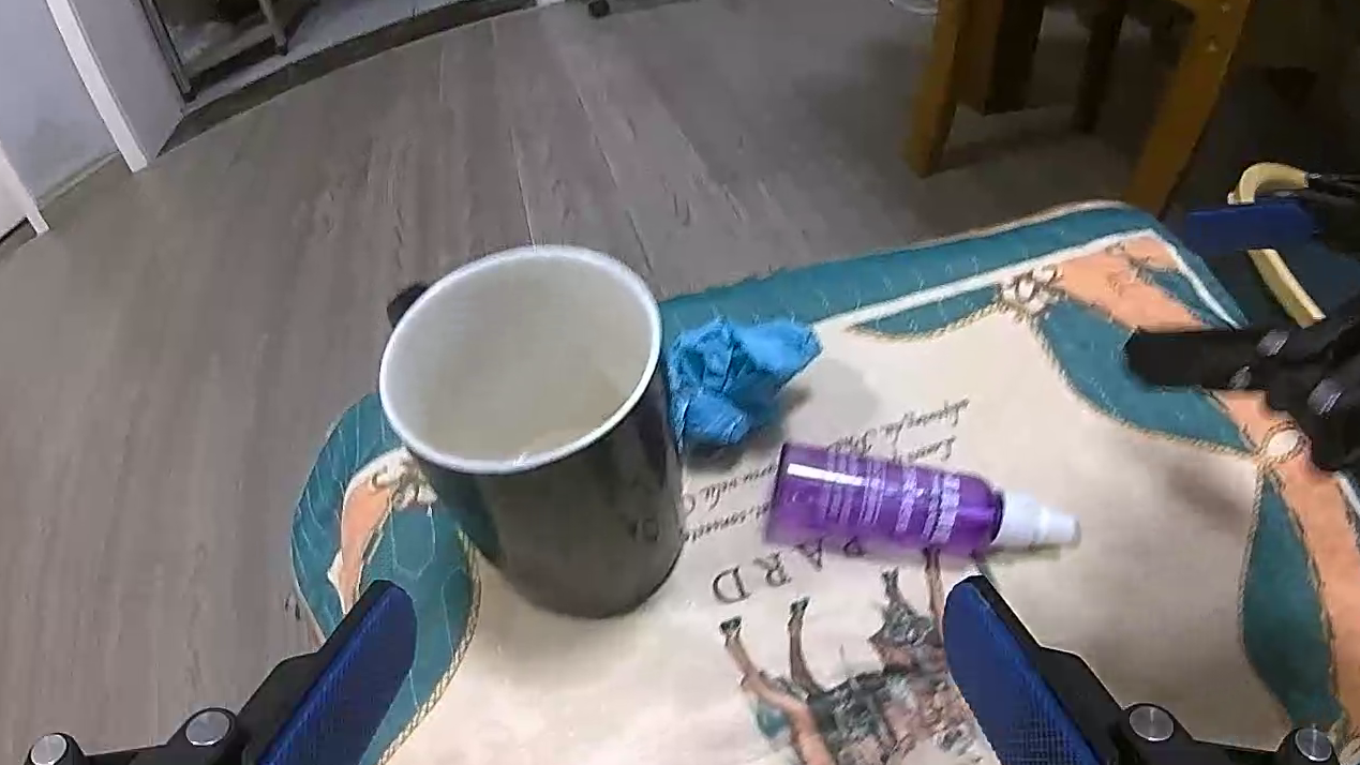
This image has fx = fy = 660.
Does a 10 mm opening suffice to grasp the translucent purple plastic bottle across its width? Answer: no
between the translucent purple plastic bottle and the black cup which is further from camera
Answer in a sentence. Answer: Between the black cup and the translucent purple plastic bottle, the one that lies farther from the camera is the translucent purple plastic bottle.
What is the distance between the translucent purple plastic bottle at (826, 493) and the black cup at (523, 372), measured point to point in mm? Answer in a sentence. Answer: From the translucent purple plastic bottle at (826, 493) to the black cup at (523, 372) it is 116 mm.
